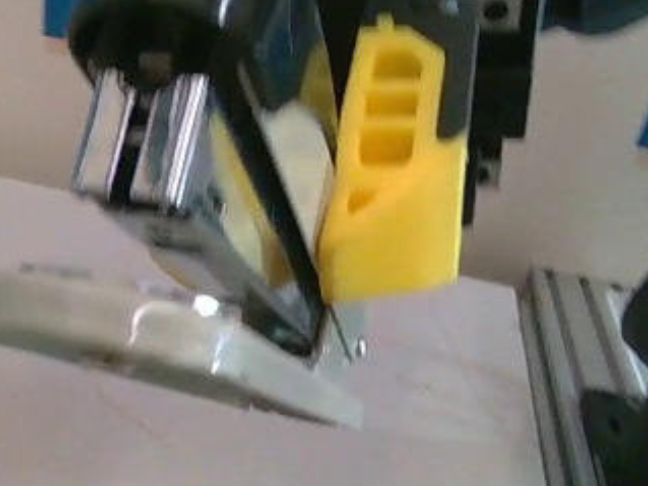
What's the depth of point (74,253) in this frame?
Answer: around 62.8 cm
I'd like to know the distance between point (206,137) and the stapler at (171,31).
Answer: around 1.3 cm
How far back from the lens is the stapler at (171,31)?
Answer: around 9.8 cm
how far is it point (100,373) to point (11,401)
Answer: around 6.1 cm
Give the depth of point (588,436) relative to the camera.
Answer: around 52.9 cm
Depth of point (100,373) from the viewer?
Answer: around 48.7 cm
